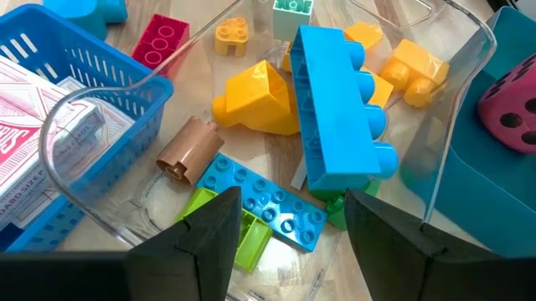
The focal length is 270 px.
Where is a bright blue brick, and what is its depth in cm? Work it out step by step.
Location: (295, 218)
Edges: (206, 171), (319, 234)
Size in the image = sqrt((319 - 206)^2 + (234 - 171)^2) = 129 px
Actual size ≈ 9.6 cm
Depth = focal length * actual size / size in the image = 270 * 9.6 / 129 = 20.1 cm
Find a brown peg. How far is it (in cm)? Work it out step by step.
Location: (188, 153)
Edges: (175, 136), (209, 162)
Size in the image = sqrt((209 - 175)^2 + (162 - 136)^2) = 43 px
Actual size ≈ 3.0 cm
Depth = focal length * actual size / size in the image = 270 * 3.0 / 43 = 18.8 cm
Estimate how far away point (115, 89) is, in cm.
18.7
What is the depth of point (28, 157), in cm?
13.5
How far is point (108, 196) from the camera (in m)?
0.188
